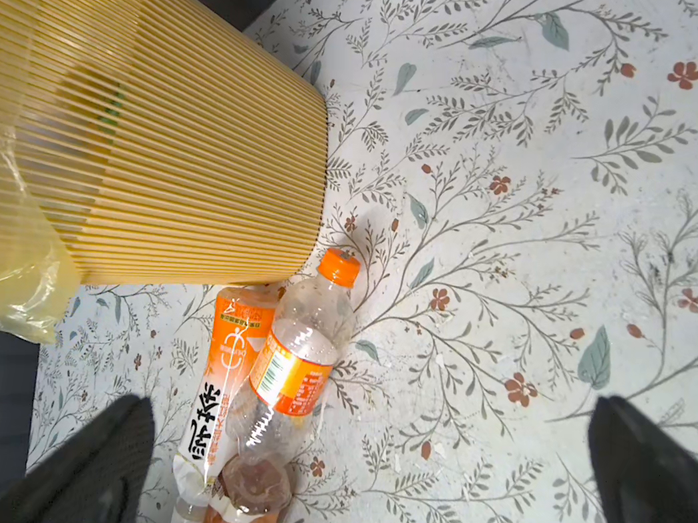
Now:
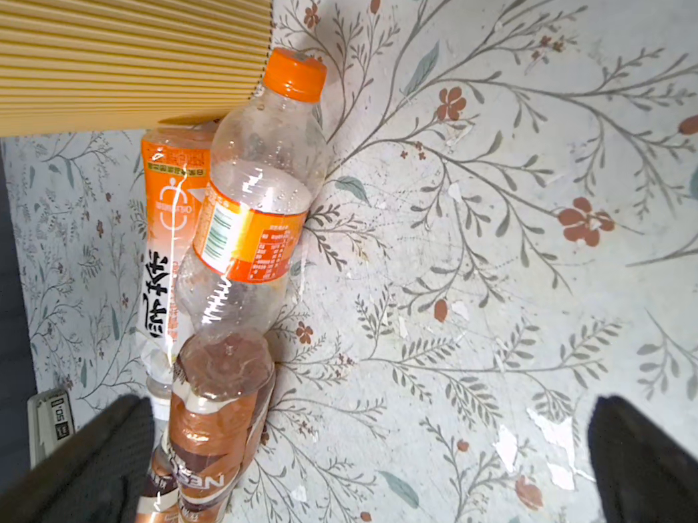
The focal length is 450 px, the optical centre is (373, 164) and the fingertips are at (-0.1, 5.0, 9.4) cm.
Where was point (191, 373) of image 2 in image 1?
[230, 489]
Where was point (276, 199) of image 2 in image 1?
[316, 351]
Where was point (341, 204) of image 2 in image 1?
[358, 361]
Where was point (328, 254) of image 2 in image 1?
[344, 400]
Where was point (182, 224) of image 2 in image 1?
[237, 364]
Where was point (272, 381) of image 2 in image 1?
[287, 508]
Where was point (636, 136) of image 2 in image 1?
[548, 336]
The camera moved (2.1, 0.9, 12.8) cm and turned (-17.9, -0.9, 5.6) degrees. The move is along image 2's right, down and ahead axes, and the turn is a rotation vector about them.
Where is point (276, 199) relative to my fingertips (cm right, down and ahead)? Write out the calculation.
Same point in image 1: (316, 351)
Lens distortion: small
Corrected for the turn = (316, 351) rotated by (17.9, 0.9, -5.6) degrees = (338, 205)
Disparity in x = 338 - 276 = 62 px
Pixels from centre = 338 - 373 = -35 px
Depth = (focal length × move right - pixels from centre × move ahead) / disparity = (450 × 2.1 - (-35) × 12.8) / 62 = (945 - (-448)) / 62 = 1393 / 62 = 22.5 cm
Right of the camera = (x - centre x) × depth / focal length = (276 - 373) × 22.5 / 450 = -4.8 cm
Down from the camera = (y - centre y) × depth / focal length = (199 - 164) × 22.5 / 450 = 1.8 cm
From the fingertips = (right, down, depth) - fingertips = (-4.8, 1.8, 22.5) - (-0.1, 5.0, 9.4) = (-4.7, -3.2, 13.1) cm
Between the fingers? no
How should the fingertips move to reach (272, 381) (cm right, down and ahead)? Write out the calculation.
Same point in image 1: (287, 508)
Lens distortion: small
Corrected for the turn = (287, 508) rotated by (17.9, 0.9, -5.6) degrees = (330, 328)
Disparity in x = 330 - 272 = 58 px
Pixels from centre = 330 - 373 = -43 px
Depth = (focal length × move right - pixels from centre × move ahead) / disparity = (450 × 2.1 - (-43) × 12.8) / 58 = (945 - (-550.4)) / 58 = 1495.4 / 58 = 25.8 cm
Right of the camera ≈ -5.8 cm
Down from the camera ≈ 11.7 cm
From the fingertips = (right, down, depth) - fingertips = (-5.8, 11.7, 25.8) - (-0.1, 5.0, 9.4) = (-5.7, 6.7, 16.4) cm
Between the fingers? no
